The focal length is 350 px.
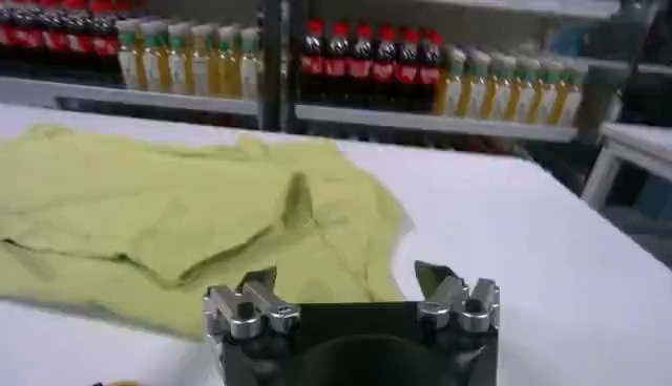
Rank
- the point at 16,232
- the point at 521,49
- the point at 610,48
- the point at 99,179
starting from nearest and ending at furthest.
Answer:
the point at 16,232, the point at 99,179, the point at 610,48, the point at 521,49

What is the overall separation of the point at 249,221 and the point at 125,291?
121mm

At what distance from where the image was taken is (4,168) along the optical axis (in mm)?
388

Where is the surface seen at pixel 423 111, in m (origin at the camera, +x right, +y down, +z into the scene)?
(0.265, -0.280, 1.103)

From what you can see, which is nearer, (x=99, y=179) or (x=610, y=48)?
(x=99, y=179)

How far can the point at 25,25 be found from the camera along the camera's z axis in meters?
1.001

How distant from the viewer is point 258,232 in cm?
31.8

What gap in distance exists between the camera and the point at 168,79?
1.065 m

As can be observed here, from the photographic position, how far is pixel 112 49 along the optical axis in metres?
1.028

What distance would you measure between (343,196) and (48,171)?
1.115 ft

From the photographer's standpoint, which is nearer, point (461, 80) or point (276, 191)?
point (276, 191)

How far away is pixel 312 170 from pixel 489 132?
0.838 metres

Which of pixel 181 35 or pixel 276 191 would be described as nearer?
pixel 276 191

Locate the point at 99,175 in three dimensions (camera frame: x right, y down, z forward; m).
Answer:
(-0.277, -0.028, 0.396)

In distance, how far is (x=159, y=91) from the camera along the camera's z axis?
3.493 feet

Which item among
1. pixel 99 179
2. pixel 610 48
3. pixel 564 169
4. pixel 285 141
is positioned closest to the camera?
pixel 99 179

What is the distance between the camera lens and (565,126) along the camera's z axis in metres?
1.092

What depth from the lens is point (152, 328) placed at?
216 millimetres

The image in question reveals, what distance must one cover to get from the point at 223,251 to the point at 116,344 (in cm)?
10.2

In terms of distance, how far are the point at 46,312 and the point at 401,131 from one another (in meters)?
1.202

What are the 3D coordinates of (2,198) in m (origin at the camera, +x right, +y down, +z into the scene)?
(-0.325, -0.001, 0.331)

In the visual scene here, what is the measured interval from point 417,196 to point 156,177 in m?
0.310

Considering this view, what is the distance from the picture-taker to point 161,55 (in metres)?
1.043
